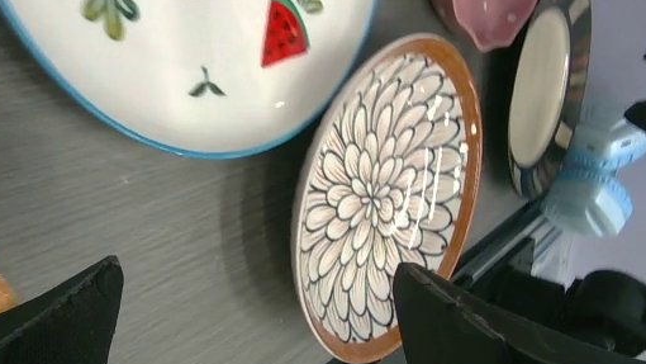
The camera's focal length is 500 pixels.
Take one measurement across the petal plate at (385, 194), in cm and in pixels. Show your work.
Physical size ≈ 19.8 cm
Edges: (350, 362), (421, 35)
Size in pixels = √((421 − 350)² + (362 − 35)²) = 335 px
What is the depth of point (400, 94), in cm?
32.3
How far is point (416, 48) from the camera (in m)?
0.289
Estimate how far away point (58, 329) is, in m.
0.101
